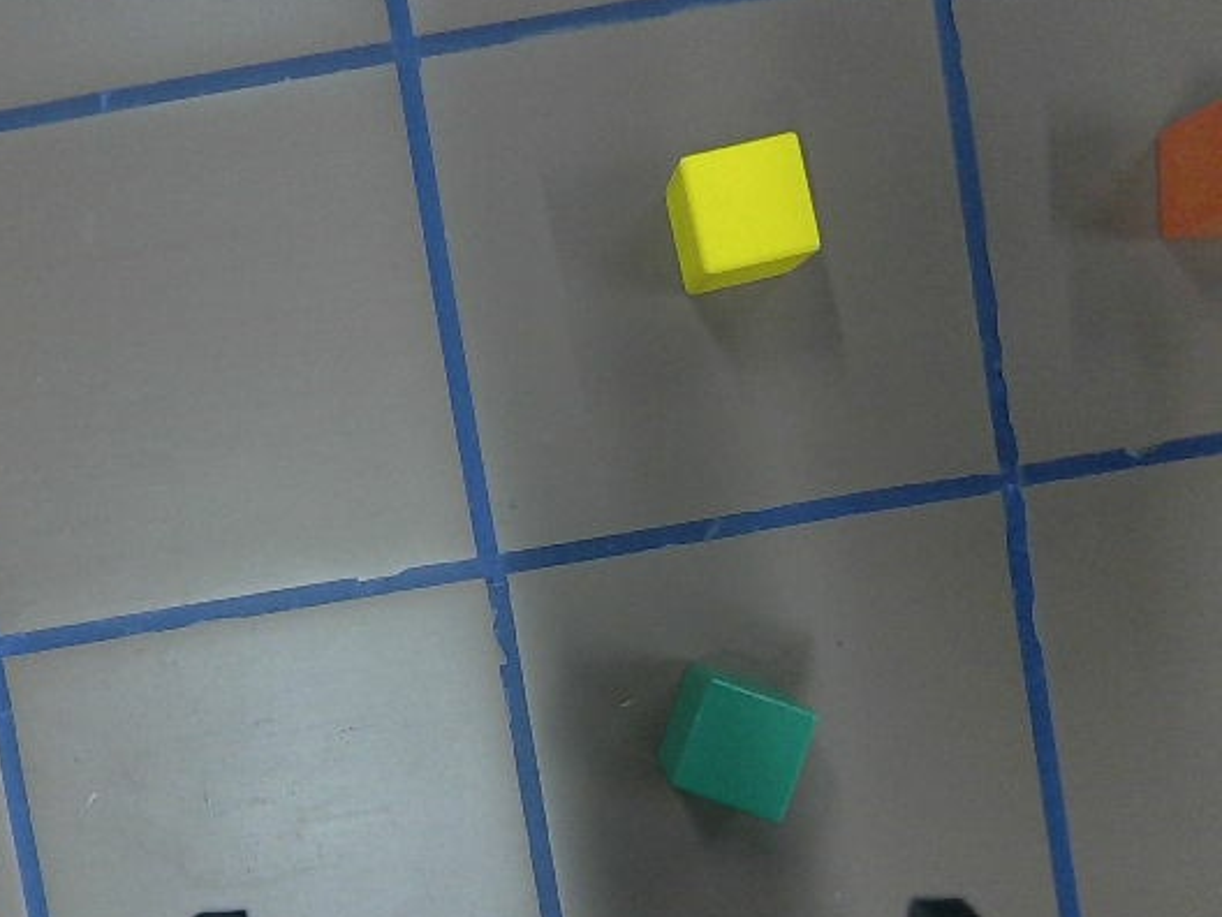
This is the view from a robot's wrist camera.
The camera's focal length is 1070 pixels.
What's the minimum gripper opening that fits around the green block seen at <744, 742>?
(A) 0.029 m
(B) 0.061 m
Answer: B
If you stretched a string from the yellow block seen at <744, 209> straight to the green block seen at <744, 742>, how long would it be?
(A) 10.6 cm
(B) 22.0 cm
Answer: B
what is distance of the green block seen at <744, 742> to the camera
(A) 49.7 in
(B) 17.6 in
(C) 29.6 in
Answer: B
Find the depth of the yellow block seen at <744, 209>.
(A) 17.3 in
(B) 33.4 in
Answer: A
